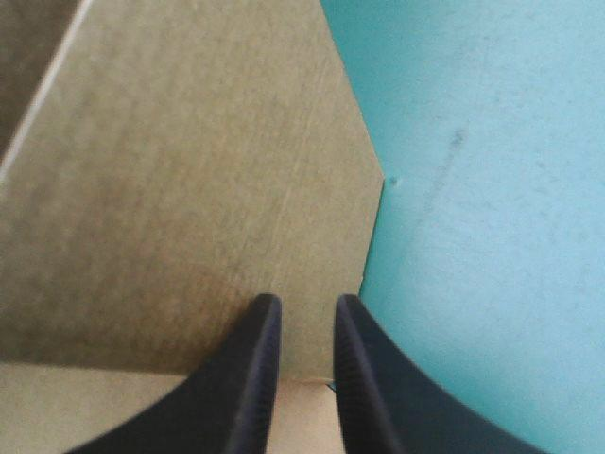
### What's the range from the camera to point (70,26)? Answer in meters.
0.063

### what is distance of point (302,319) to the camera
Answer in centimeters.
15.5

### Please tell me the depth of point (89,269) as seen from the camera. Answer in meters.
0.072

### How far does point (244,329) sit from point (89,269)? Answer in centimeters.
3.6

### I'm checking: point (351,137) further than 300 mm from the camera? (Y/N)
N

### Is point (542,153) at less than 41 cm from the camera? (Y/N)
Y

